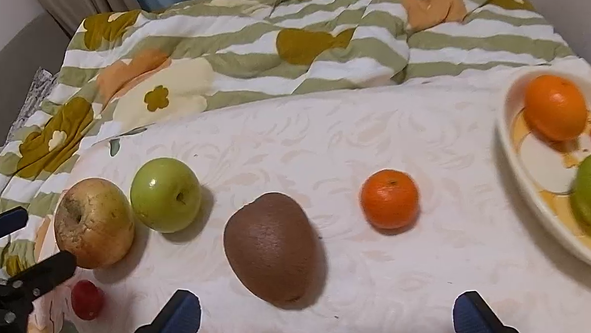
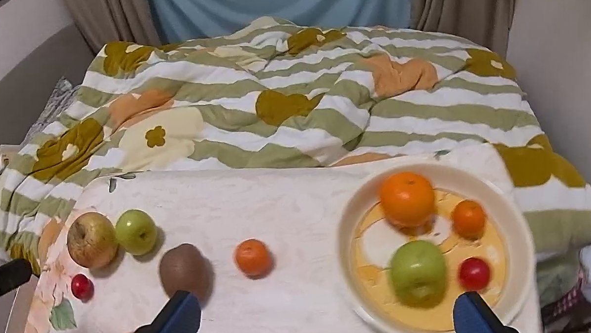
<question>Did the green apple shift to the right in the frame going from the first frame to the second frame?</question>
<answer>yes</answer>
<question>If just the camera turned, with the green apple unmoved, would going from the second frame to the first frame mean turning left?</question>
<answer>no</answer>
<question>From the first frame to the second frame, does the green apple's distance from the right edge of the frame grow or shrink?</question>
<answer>shrink</answer>
